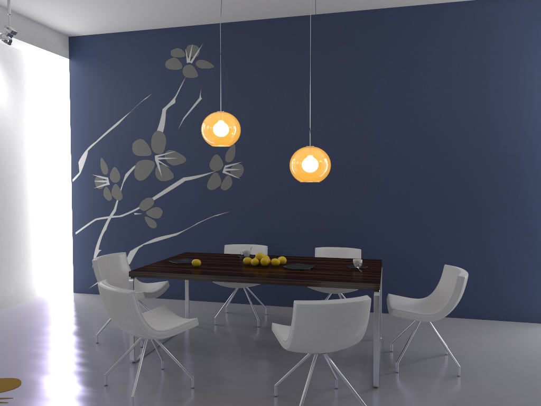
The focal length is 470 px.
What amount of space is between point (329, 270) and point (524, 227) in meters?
2.53

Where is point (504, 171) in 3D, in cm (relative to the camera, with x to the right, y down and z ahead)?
(254, -34, 508)

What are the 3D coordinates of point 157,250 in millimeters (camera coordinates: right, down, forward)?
(-1488, 628, 6151)

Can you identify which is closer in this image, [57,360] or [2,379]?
[2,379]

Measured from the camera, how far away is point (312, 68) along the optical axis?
555 cm

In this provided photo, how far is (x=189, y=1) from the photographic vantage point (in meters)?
5.13

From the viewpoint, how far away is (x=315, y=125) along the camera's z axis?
18.3 feet

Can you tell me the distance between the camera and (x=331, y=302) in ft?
9.30

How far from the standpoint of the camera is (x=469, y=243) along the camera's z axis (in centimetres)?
520

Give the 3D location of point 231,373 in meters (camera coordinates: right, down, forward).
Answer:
(-0.31, 1.36, 3.74)

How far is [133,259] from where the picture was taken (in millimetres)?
6245

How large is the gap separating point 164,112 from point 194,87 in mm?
518

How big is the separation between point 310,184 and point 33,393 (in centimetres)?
352

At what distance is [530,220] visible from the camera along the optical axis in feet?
16.5

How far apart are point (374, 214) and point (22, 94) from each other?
4.64 metres

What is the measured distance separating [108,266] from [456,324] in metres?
3.68

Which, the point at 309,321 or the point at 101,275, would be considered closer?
the point at 309,321

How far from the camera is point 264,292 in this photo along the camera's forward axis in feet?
19.1

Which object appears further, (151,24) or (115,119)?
(115,119)

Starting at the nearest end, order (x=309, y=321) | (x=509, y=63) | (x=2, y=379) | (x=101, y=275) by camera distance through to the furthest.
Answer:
1. (x=309, y=321)
2. (x=2, y=379)
3. (x=101, y=275)
4. (x=509, y=63)

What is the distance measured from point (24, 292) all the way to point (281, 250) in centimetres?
336

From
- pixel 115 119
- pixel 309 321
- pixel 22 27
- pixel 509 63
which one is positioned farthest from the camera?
pixel 115 119

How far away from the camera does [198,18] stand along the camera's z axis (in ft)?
18.5
